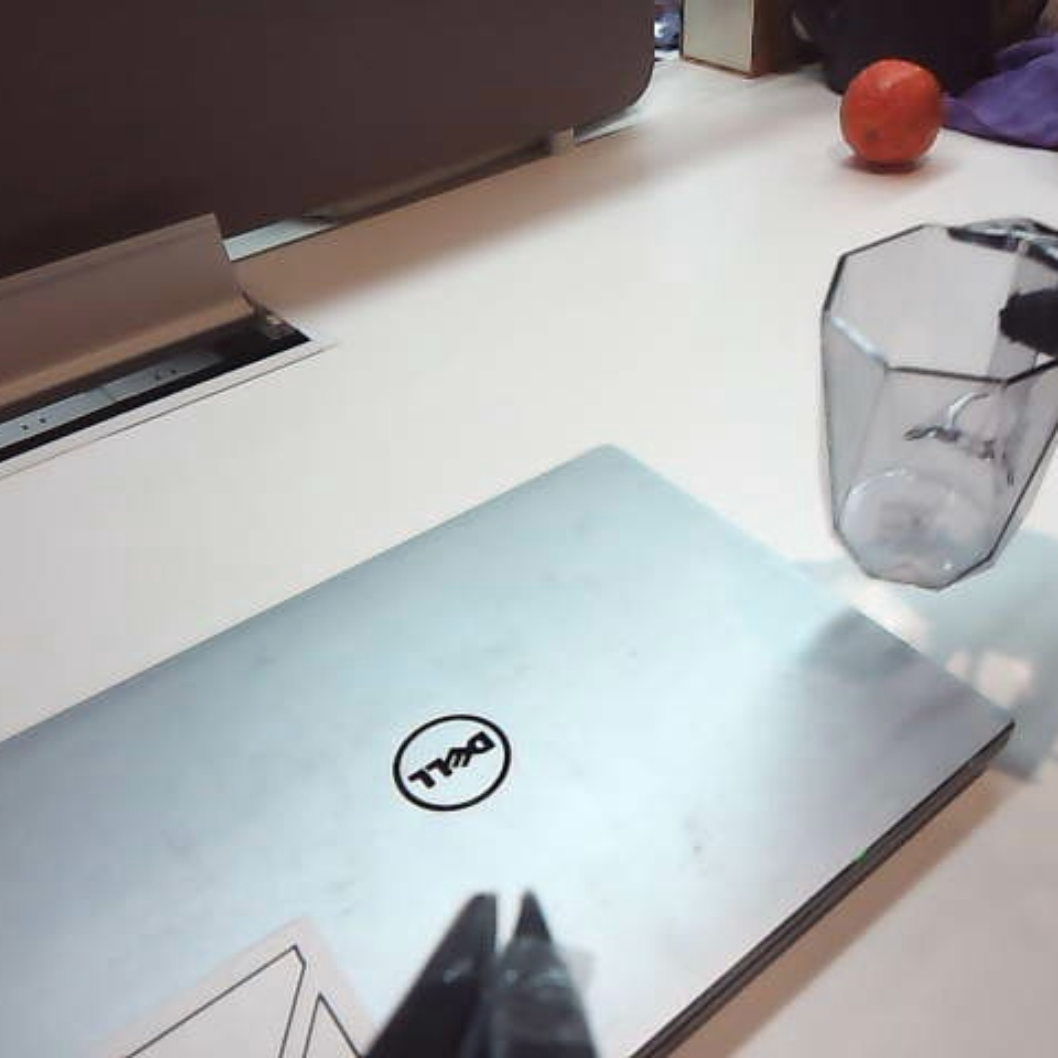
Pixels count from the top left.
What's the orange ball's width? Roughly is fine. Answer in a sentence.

I'd estimate 3 inches.

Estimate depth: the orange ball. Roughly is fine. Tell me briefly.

About 30 inches.

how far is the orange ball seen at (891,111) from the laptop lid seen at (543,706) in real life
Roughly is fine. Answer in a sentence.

I get 23 inches.

